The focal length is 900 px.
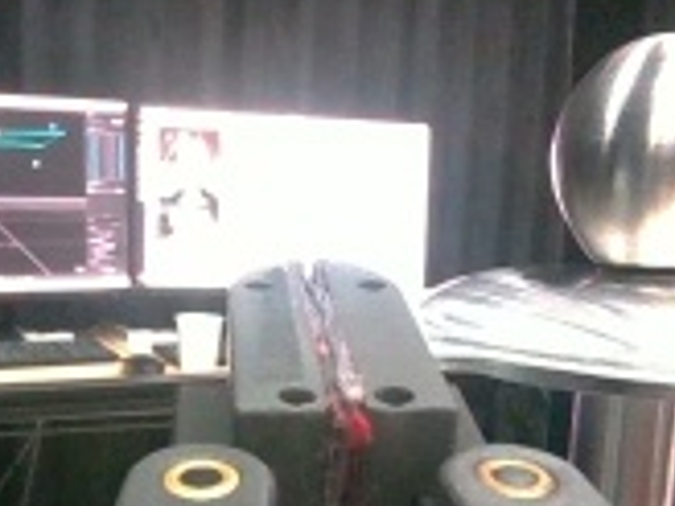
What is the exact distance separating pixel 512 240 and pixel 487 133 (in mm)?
300

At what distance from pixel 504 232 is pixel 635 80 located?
7.885 feet

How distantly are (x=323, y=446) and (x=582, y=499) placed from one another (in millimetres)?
23

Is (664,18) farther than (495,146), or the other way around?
(495,146)

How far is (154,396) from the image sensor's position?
3.574ft

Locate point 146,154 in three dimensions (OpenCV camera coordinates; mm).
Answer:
(-347, -176, 1589)

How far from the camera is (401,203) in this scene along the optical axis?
1761mm

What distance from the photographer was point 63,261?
1529 millimetres

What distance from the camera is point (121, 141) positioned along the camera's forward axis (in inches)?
61.87

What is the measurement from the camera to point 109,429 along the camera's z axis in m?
1.857

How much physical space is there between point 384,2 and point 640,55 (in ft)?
7.315

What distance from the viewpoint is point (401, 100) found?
2.331 m

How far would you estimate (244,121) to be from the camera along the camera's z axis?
164.7 cm

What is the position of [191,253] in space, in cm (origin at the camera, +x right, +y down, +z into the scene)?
(-27.3, 0.1, 163.2)

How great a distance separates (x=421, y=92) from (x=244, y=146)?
830 mm

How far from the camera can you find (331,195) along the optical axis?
171.3cm

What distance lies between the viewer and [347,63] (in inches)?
88.42

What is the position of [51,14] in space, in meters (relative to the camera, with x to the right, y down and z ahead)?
(-0.613, -0.509, 1.877)

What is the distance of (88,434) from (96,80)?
76.9 cm
